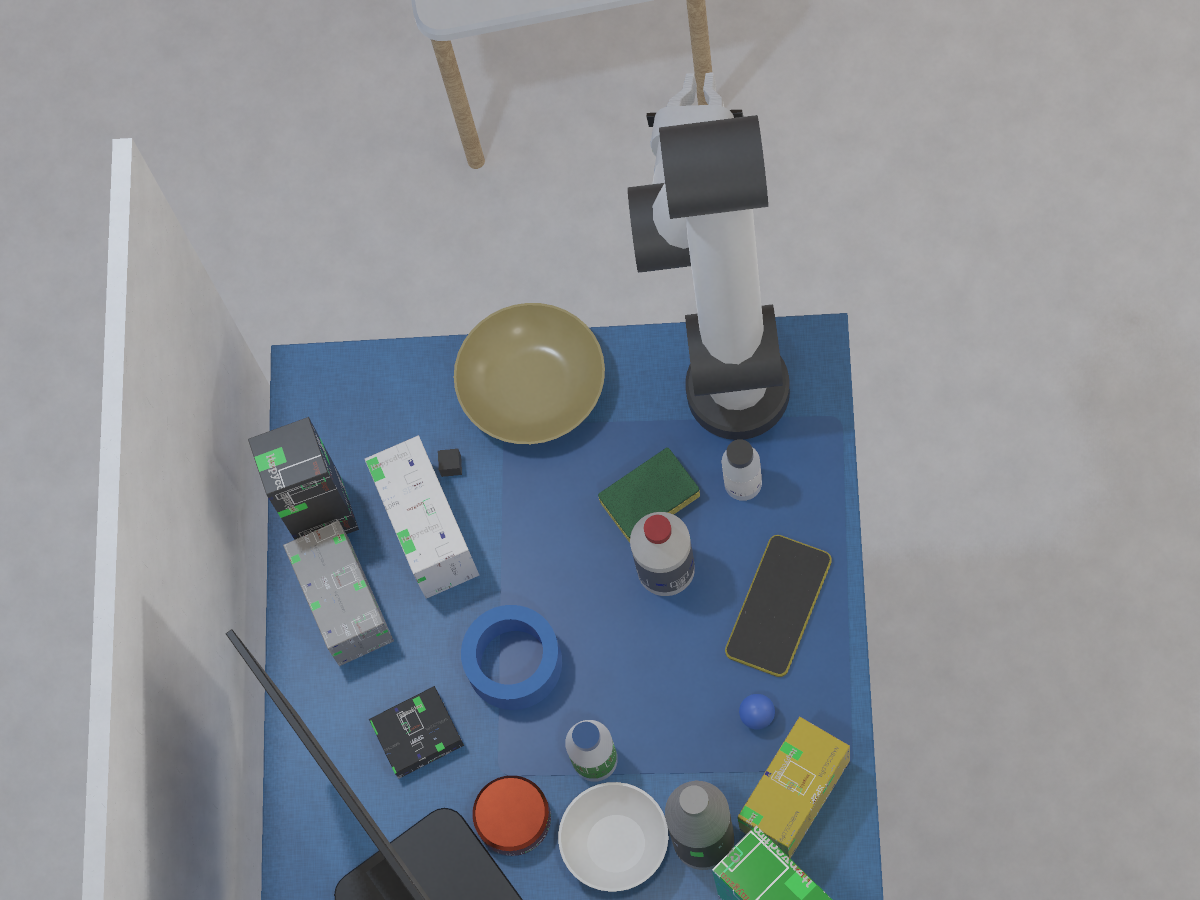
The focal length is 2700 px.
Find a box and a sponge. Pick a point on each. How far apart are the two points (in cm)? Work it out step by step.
Box: at (301, 479), depth ≈ 295.6 cm
Sponge: at (649, 491), depth ≈ 310.4 cm
Offset in the image plane ≈ 38.4 cm
Depth offset = 310.4 − 295.6 = 14.8 cm
Straight-line distance = √(offset in the image plane² + depth offset²) = √(38.4² + 14.8²) = 41.2 cm
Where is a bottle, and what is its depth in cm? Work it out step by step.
Location: (662, 553)
Edge pixels: (634, 560), (691, 547)
Apparent span = √((691 − 634)² + (560 − 547)²) = 58 px
Actual span ≈ 6.5 cm
Depth = focal length × actual span / apparent span = 2700 × 6.5 / 58 = 302.6 cm
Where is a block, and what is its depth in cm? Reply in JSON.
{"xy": [449, 462], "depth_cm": 314.0}
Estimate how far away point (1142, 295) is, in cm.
417.3
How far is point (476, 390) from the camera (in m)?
3.177
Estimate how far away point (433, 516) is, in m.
3.041
